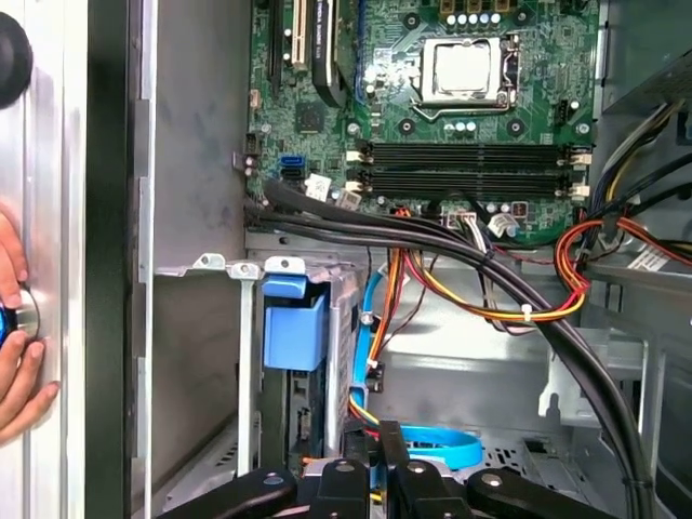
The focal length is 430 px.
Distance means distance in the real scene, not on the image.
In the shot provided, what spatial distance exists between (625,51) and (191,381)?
0.345 meters

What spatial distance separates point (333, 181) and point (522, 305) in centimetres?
15.8

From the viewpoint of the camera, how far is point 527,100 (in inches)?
11.67

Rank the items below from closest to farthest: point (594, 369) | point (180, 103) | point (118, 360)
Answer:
point (118, 360) < point (594, 369) < point (180, 103)

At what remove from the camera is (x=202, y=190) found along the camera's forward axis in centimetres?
27.4

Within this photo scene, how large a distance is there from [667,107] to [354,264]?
0.228 m

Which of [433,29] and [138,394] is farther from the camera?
[433,29]

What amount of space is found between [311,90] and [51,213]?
10.41 inches

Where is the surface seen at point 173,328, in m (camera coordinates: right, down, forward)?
(-0.100, 0.037, 0.245)

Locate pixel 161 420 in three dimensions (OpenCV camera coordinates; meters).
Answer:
(-0.099, 0.084, 0.228)

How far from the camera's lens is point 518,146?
11.64 inches

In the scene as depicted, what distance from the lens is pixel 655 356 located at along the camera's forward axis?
0.665 ft

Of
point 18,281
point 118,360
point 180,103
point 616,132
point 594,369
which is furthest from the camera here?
point 18,281

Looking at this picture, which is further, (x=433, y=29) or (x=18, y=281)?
(x=18, y=281)

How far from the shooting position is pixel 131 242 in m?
0.179

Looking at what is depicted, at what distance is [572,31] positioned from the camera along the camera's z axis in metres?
0.290

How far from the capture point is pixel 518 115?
0.976ft

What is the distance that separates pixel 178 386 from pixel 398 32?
0.926 ft

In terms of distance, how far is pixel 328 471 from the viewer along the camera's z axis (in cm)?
10.9

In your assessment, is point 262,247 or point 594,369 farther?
point 262,247

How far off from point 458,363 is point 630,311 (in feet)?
0.427

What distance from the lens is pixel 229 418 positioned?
0.317 meters

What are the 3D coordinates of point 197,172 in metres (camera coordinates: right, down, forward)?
(-0.093, -0.058, 0.267)
